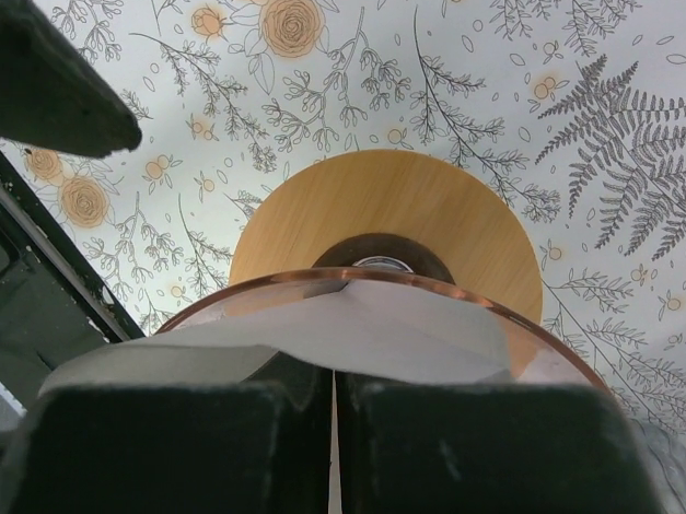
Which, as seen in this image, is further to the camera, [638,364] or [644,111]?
[638,364]

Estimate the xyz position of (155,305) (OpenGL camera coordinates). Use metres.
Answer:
(-0.149, -0.039, -0.339)

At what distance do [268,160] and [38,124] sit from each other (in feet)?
0.781

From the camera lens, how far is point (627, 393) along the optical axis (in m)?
0.314

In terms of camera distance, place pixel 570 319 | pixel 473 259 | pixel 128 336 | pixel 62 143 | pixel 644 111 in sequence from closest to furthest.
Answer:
pixel 62 143 < pixel 473 259 < pixel 644 111 < pixel 570 319 < pixel 128 336

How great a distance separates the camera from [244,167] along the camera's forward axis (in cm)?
30.0

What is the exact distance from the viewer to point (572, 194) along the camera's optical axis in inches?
11.02

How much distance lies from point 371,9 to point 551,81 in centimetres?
12.0

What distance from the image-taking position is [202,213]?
31.3 centimetres

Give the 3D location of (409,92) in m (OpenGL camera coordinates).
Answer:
(0.043, 0.106, -0.274)

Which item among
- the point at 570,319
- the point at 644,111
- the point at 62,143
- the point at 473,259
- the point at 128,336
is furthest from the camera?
the point at 128,336

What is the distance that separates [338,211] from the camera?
0.156 meters

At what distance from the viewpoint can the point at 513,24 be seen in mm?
257

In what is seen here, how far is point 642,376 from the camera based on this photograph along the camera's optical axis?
30.9 cm

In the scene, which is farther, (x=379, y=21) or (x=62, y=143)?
(x=379, y=21)

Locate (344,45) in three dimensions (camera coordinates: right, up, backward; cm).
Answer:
(0.1, 13.5, -27.1)

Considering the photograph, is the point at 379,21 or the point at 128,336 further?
the point at 128,336

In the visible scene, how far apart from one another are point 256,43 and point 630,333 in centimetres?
32.4

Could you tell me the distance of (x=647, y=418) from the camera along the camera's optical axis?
31.8 cm

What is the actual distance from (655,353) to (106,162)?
1.377 ft

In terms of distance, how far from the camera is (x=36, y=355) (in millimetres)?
361

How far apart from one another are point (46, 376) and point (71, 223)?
143 millimetres

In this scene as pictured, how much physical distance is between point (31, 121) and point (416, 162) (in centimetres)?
11.1
